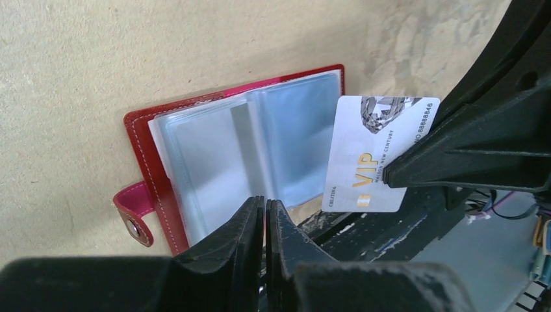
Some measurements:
camera-nearest of the spot at pixel (481, 243) and the spot at pixel (294, 168): spot at pixel (294, 168)
the spot at pixel (396, 81) range from camera (inches): 10
the spot at pixel (62, 29) distance from lens (inches): 5
the spot at pixel (258, 26) z distance from camera (inches): 7
